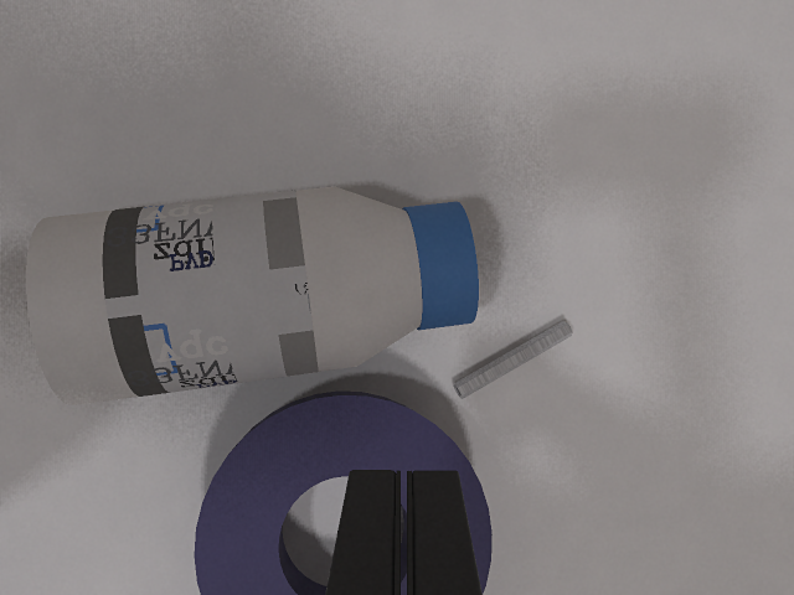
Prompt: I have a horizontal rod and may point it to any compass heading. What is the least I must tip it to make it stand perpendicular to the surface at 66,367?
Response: 53 deg

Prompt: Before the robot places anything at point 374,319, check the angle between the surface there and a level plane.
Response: 43 deg

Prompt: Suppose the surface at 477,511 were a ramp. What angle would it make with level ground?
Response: 0 deg

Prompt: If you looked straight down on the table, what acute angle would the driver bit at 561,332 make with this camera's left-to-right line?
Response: 29 deg

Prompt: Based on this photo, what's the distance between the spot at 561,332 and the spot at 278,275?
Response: 8.5 centimetres

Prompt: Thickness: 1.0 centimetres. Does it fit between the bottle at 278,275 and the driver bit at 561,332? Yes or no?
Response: yes

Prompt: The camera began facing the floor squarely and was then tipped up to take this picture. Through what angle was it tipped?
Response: 8 deg

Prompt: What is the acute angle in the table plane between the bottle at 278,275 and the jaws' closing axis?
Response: 8 deg

